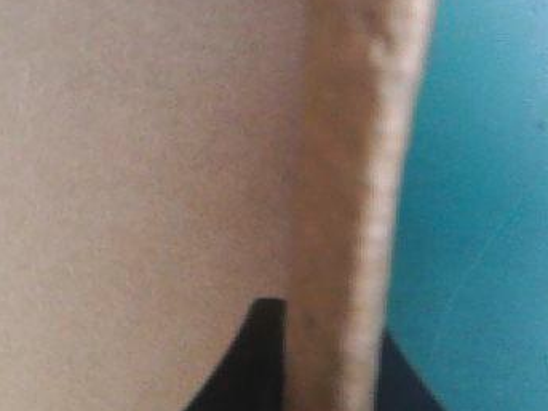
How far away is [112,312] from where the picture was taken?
0.177 m

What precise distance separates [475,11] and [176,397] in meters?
0.104

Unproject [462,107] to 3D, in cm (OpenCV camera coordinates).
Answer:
(3.9, -2.0, 16.1)

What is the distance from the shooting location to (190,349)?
176mm

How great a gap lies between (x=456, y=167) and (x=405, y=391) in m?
0.081

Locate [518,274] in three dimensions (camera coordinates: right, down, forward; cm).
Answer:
(5.2, 1.5, 16.8)

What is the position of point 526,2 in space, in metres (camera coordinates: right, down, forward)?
(0.050, -0.040, 0.153)

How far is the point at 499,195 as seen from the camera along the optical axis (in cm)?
16.4

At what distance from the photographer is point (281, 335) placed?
105 mm

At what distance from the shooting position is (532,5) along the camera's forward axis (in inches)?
6.02

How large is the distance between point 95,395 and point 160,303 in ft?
0.088

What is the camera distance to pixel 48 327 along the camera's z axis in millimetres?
179

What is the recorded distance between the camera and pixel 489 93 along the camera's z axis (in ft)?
0.523

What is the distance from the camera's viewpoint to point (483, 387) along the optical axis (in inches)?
6.93

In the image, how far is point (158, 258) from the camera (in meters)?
0.172
